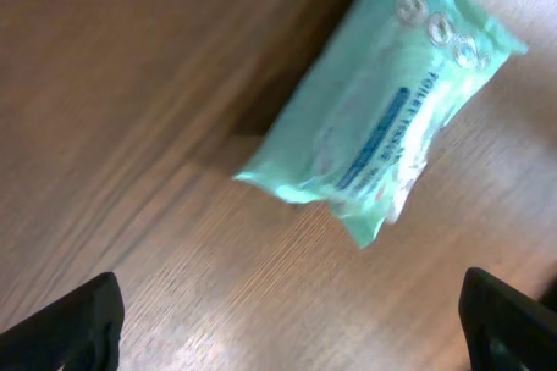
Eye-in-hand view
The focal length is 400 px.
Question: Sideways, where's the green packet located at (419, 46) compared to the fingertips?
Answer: 49 mm to the right

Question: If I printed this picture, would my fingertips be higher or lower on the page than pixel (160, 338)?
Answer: higher

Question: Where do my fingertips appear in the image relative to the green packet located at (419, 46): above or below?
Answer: below

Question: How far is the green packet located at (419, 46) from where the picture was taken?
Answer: 154 mm

